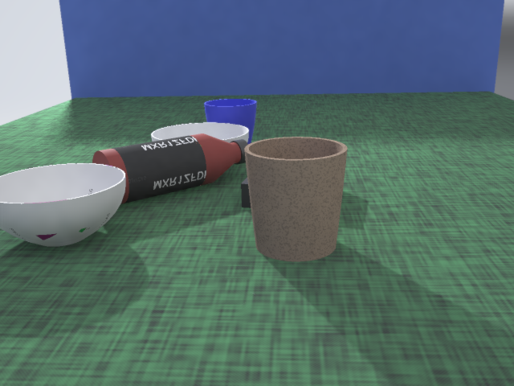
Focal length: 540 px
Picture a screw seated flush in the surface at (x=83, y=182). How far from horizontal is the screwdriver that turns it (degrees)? 21 degrees.
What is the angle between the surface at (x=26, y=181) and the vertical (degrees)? 12 degrees.
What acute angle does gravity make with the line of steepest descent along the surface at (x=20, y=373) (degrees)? 90 degrees.
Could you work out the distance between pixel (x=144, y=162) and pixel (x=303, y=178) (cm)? 22 centimeters.
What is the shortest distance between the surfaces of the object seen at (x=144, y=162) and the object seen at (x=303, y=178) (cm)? 11 centimeters.
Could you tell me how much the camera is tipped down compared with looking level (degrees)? 18 degrees.
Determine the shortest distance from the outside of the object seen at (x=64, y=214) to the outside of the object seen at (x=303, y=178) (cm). 11 centimeters.
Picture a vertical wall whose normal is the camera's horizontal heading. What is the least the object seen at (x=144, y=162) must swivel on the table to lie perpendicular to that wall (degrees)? 53 degrees.
